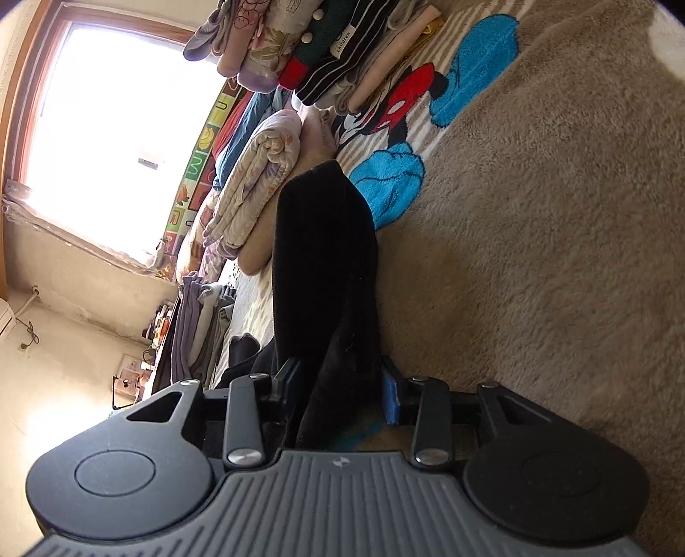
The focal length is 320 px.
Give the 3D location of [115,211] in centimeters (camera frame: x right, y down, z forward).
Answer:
(-145.2, -50.7, 166.4)

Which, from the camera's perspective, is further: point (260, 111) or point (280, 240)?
point (260, 111)

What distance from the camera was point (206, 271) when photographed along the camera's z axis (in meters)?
1.45

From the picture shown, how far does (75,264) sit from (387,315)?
250.5cm

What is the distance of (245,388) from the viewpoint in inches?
3.39

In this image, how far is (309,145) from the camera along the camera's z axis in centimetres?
38.0

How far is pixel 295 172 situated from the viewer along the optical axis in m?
0.40

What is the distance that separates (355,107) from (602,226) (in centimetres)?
34.8

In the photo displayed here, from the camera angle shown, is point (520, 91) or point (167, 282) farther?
point (167, 282)

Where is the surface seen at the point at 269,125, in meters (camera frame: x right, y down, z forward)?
(-0.088, -0.209, 0.362)

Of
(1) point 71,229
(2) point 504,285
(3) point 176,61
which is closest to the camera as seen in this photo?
(2) point 504,285

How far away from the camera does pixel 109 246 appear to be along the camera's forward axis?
1.61 meters

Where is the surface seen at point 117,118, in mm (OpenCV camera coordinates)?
(-1353, -1045, 1394)

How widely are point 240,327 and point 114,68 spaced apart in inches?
77.43

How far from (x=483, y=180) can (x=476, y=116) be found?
4.7 cm

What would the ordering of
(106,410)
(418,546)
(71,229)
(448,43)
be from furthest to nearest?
(106,410) → (71,229) → (448,43) → (418,546)

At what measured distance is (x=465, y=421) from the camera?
0.08 m

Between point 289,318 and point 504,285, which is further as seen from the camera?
point 289,318

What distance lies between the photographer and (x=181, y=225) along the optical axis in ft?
5.72

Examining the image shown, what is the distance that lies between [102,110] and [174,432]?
222.5cm

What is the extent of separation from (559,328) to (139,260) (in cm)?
207.7

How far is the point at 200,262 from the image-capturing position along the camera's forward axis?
1.51 meters

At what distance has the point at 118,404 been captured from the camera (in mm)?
1682
